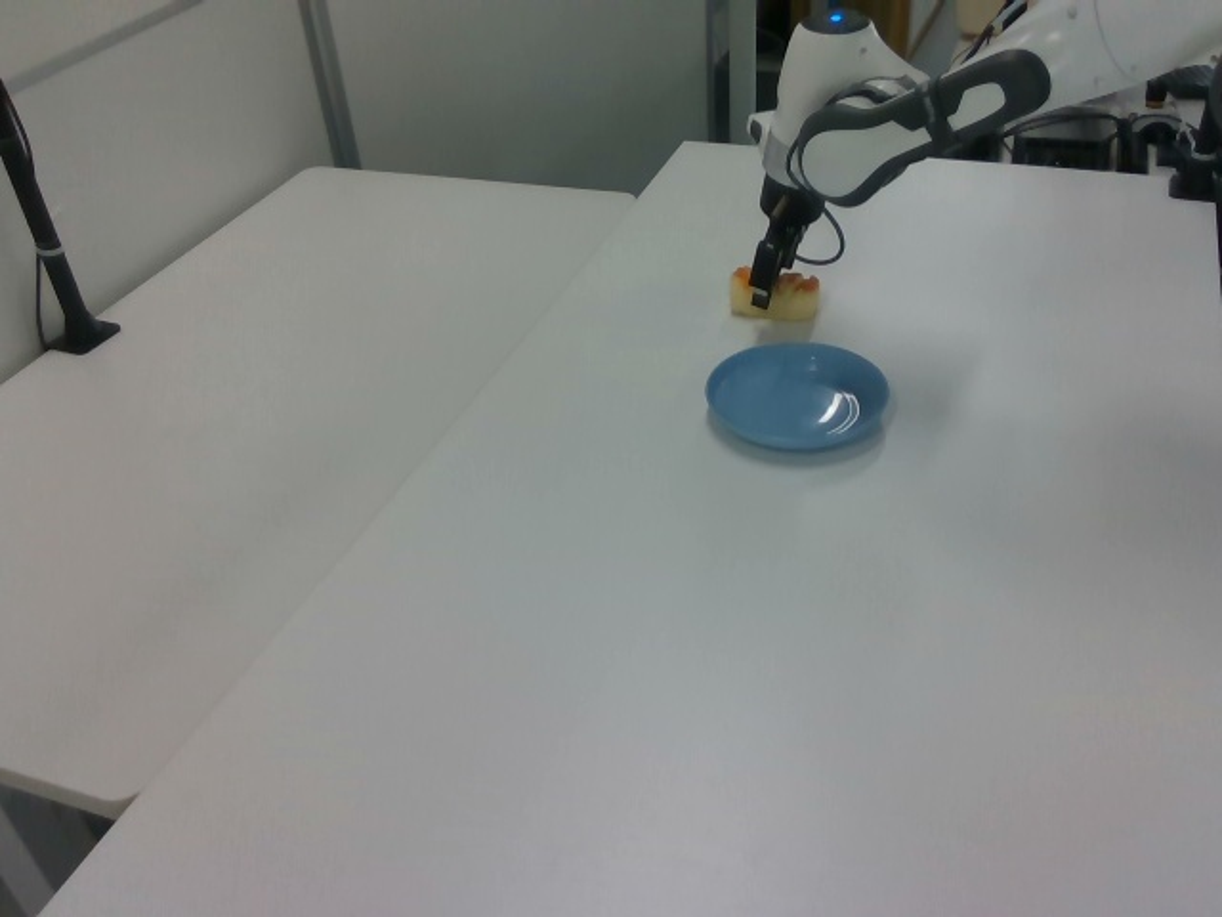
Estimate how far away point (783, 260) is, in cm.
137.5
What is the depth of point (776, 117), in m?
1.271
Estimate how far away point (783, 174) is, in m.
1.291
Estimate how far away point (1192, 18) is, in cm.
93.5
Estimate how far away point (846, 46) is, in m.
1.174
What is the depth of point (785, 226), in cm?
134.2
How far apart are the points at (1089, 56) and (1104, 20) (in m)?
0.032
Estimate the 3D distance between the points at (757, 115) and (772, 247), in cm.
15.2
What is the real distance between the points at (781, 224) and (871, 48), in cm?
22.9
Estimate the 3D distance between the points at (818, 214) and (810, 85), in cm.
17.6
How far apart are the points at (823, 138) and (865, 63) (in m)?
0.113
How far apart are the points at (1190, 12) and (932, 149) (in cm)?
23.6
